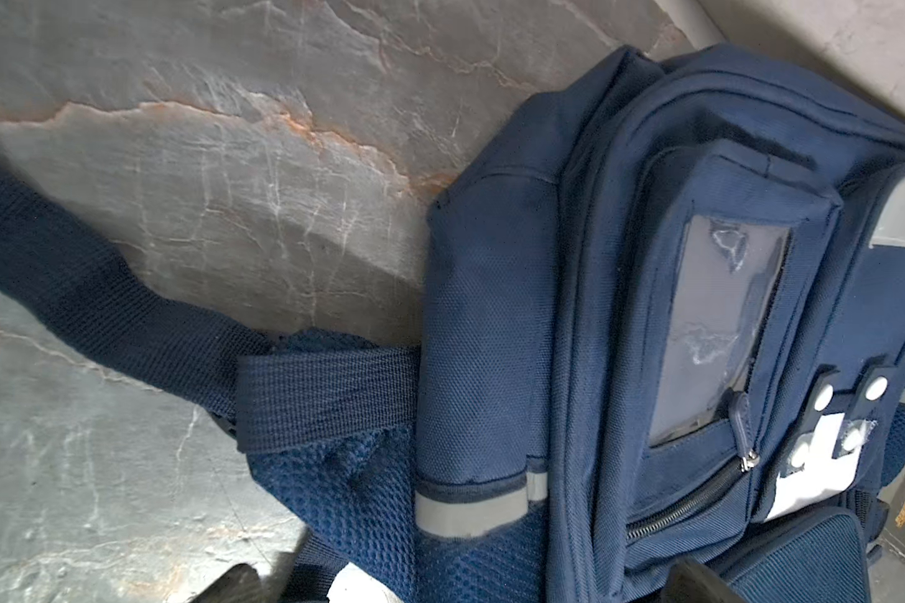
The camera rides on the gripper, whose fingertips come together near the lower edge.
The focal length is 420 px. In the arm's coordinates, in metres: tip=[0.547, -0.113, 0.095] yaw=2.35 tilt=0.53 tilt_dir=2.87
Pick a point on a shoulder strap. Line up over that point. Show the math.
Shoulder strap: pixel (32, 254)
Where the gripper would land: (394, 492)
Offset right in the picture ≈ -0.081 m
Offset up in the picture ≈ 0.070 m
Picture right, in the arm's axes = (cos(yaw), sin(yaw)) = (cos(2.35), sin(2.35)) = (-0.703, 0.711)
Picture up, in the arm's axes = (-sin(yaw), cos(yaw)) = (-0.711, -0.703)
Move = offset right · picture right + offset up · picture up = -0.081 · (-0.703, 0.711) + 0.070 · (-0.711, -0.703) = (0.007, -0.107) m
Target = tip + move = (0.547, -0.113) + (0.007, -0.107) = (0.554, -0.220) m
Distance to move = √(0.007² + (-0.107)²) = 0.107 m
Lined up to begin with (within 0.02 m)? 0.107 ≥ 0.02, so no
